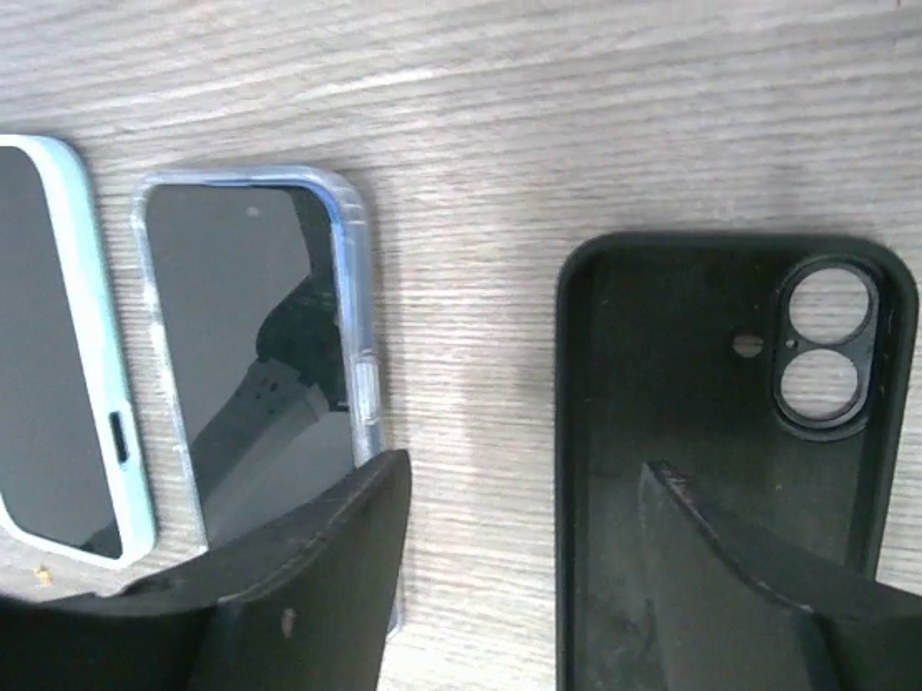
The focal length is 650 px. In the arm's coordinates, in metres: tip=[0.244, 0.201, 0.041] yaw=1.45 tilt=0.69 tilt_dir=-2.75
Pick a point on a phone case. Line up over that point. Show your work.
Phone case: pixel (353, 248)
Where the gripper would land: (556, 444)
Gap right in the picture ≈ -0.053 m
Gap up in the picture ≈ 0.049 m
Picture right, in the arm's axes = (cos(yaw), sin(yaw)) = (cos(1.45), sin(1.45)) = (0.121, 0.993)
Picture up, in the arm's axes = (-sin(yaw), cos(yaw)) = (-0.993, 0.121)
Move = gap right * picture right + gap up * picture up = -0.053 * (0.121, 0.993) + 0.049 * (-0.993, 0.121) = (-0.055, -0.047) m
Goal = tip + move = (0.244, 0.201) + (-0.055, -0.047) = (0.189, 0.154) m
Distance to move = sqrt((-0.055)^2 + (-0.047)^2) = 0.072 m
Lined up already (within 0.02 m)? 0.072 >= 0.02, so no
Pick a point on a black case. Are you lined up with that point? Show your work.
Black case: pixel (655, 382)
Where the gripper would land: (556, 444)
Gap right in the picture ≈ 0.024 m
Gap up in the picture ≈ 0.019 m
Picture right, in the arm's axes = (cos(yaw), sin(yaw)) = (cos(1.45), sin(1.45)) = (0.121, 0.993)
Picture up, in the arm's axes = (-sin(yaw), cos(yaw)) = (-0.993, 0.121)
Move = gap right * picture right + gap up * picture up = 0.024 * (0.121, 0.993) + 0.019 * (-0.993, 0.121) = (-0.016, 0.026) m
Goal = tip + move = (0.244, 0.201) + (-0.016, 0.026) = (0.228, 0.227) m
Distance to move = sqrt((-0.016)^2 + 0.026^2) = 0.031 m
Lined up (within 0.02 m)? 0.031 >= 0.02, so no
